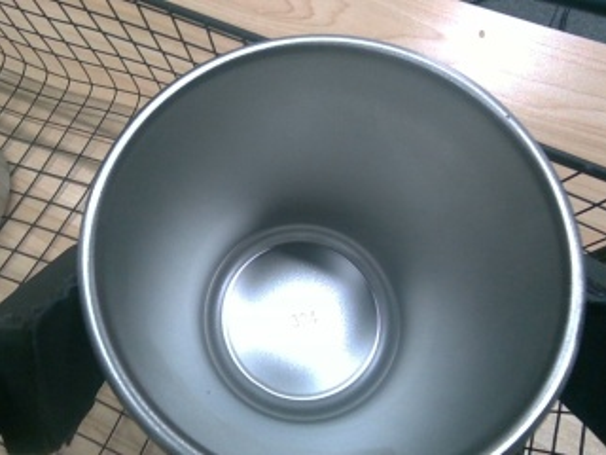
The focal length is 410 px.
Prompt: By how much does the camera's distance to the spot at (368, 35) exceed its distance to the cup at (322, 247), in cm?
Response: approximately 11.0 cm

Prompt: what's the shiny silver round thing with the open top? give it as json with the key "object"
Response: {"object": "metal cup"}

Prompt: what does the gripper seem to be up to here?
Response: picking up or placing a metal cup

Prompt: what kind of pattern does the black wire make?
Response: a criss-cross grid

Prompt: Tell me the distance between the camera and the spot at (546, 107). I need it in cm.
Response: approximately 21.7 cm

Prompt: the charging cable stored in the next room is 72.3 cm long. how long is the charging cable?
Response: 72.3 cm

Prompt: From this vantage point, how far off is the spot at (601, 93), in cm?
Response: approximately 22.2 cm

